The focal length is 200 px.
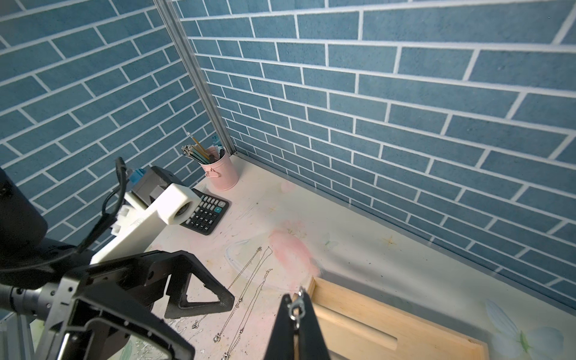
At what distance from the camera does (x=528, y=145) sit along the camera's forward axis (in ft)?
0.906

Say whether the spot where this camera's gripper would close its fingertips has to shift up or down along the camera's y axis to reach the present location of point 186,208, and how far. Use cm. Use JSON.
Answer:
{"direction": "up", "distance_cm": 3.1}

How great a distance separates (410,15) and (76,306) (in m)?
0.443

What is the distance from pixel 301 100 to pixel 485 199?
1.314 feet

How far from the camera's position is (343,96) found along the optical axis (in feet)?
1.325

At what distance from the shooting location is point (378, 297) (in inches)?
16.96

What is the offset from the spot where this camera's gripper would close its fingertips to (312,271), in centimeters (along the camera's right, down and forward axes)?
(5.1, 14.0, 39.1)

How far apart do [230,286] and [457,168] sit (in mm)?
527

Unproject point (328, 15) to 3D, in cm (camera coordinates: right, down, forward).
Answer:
(6.3, -26.2, 33.1)

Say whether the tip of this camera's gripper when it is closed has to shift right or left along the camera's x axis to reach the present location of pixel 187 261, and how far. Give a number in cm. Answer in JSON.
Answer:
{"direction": "left", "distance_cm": 11.9}

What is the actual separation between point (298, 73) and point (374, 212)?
1.273 ft

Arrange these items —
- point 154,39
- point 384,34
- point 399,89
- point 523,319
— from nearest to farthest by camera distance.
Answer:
point 384,34 < point 399,89 < point 523,319 < point 154,39

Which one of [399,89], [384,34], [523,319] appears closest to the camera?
[384,34]

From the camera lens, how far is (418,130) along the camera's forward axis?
1.162 feet

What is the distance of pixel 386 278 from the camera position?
17.81 inches

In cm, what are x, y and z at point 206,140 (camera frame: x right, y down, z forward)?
(-33.3, -16.8, 79.8)

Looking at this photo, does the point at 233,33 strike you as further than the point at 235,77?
No

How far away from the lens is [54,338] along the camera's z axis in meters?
0.135

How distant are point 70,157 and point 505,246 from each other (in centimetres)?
100.2

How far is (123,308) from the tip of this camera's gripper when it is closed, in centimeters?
13.0

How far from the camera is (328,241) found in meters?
0.529

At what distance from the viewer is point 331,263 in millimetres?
492

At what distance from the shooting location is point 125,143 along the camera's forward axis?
0.599 meters

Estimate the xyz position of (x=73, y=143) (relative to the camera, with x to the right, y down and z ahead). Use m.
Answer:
(-0.553, -0.101, 0.513)

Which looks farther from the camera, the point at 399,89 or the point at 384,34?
the point at 399,89

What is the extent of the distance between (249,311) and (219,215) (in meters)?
0.280

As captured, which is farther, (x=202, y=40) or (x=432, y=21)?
(x=202, y=40)
